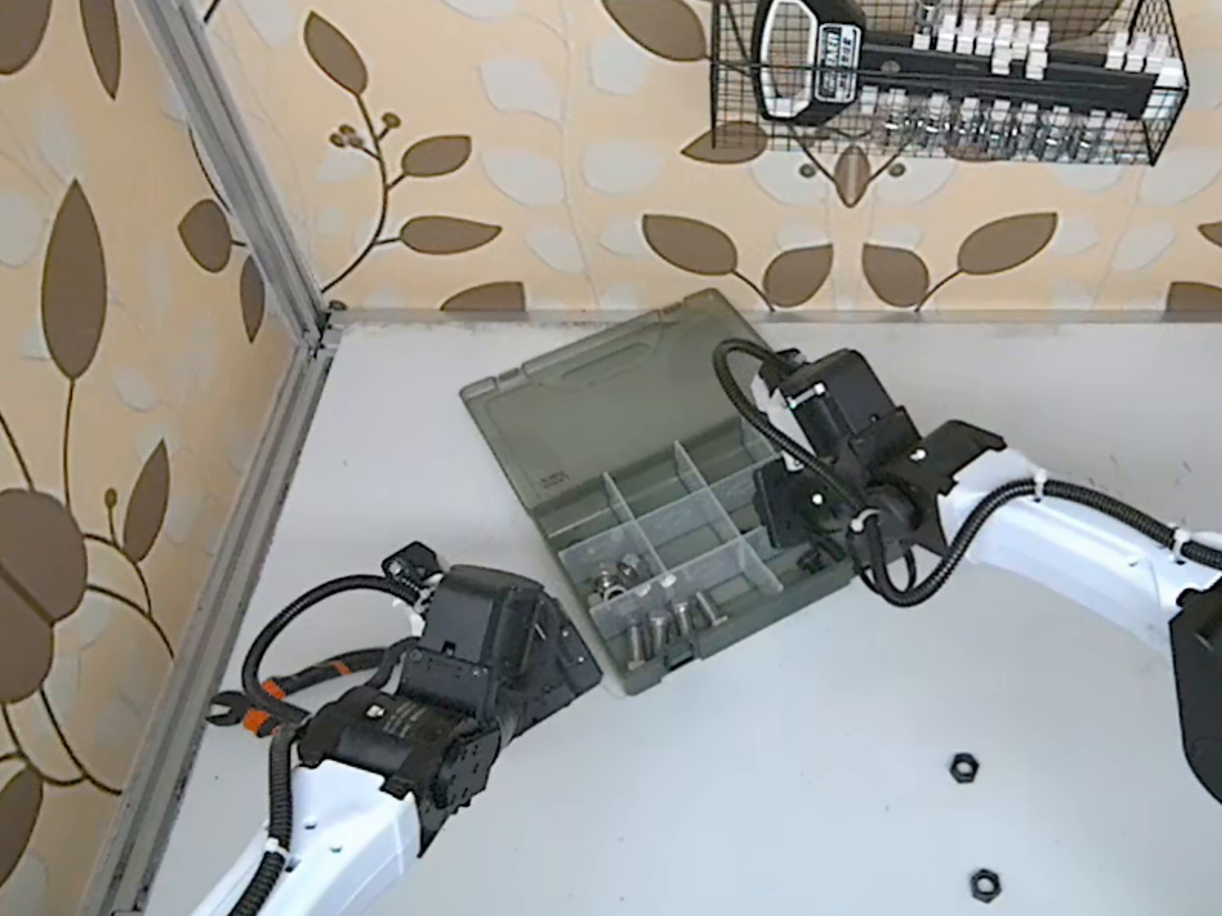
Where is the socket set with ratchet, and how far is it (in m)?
(933, 85), 0.861 m
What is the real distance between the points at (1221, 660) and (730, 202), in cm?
74.7
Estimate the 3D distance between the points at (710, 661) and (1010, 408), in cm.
43.1
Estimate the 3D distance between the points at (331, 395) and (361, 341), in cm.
7.6
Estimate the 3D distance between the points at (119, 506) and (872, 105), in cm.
70.1
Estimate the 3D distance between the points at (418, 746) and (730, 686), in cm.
43.2
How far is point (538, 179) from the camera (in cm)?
112.1
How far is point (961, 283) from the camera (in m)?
1.24
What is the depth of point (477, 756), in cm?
60.6
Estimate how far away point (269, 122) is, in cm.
108.4
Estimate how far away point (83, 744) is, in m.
0.88
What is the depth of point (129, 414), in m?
0.95
